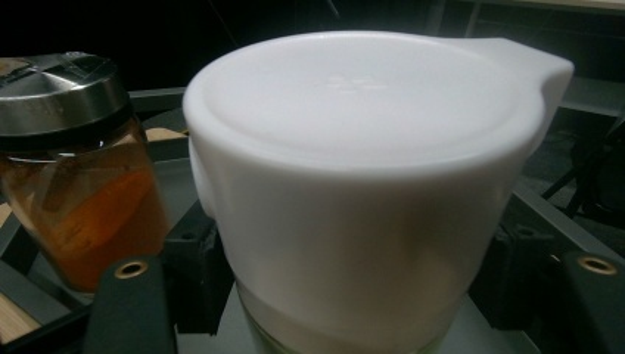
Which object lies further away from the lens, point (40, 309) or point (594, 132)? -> Point (594, 132)
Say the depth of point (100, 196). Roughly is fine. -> 12 cm
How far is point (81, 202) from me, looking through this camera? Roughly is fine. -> 12 cm
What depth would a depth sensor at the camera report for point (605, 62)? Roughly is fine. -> 162 cm
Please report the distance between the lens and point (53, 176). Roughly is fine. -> 11 cm
